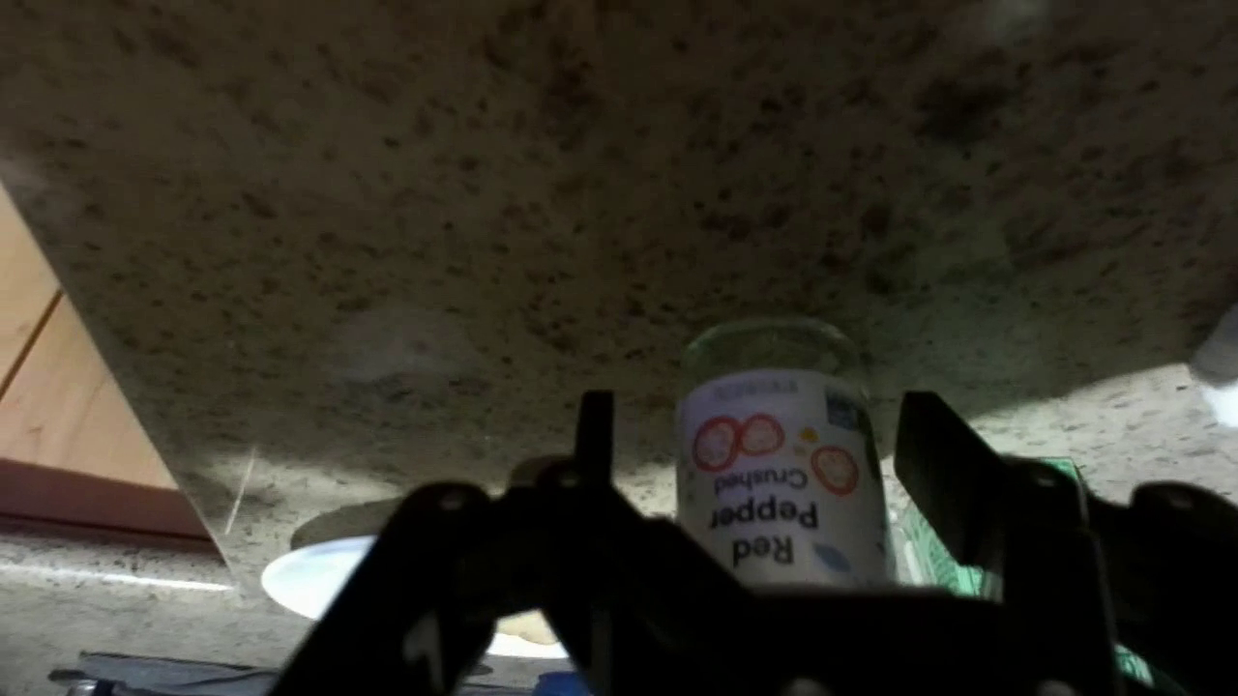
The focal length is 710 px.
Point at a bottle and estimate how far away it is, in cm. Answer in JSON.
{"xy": [780, 494], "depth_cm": 13.9}
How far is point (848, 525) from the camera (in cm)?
13.8
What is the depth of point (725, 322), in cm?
17.4
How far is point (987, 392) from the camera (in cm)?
19.8
